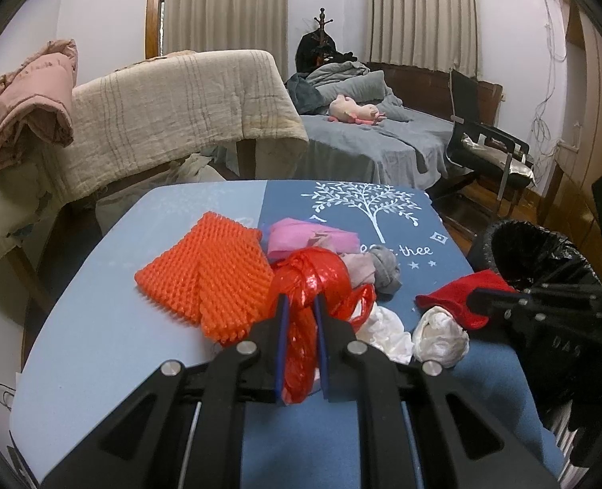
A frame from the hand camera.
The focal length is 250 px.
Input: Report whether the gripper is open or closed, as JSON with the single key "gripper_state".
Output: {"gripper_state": "open"}
Input: At what distance from the camera does the spot at pixel 357,447 appear, in mm?
Output: 128 millimetres
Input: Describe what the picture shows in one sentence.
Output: A black gripper reaches over a blue-covered table holding crumpled plastic bags and cloths, with a bed, a chair and curtains in the room behind.
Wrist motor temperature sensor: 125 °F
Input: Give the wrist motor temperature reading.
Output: 125 °F
Input: Find the distance between the crumpled red plastic bag at 312,279 and the camera. [mm]
Output: 129 millimetres
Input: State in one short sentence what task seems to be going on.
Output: The gripper seems to be picking up crumpled items from the table.
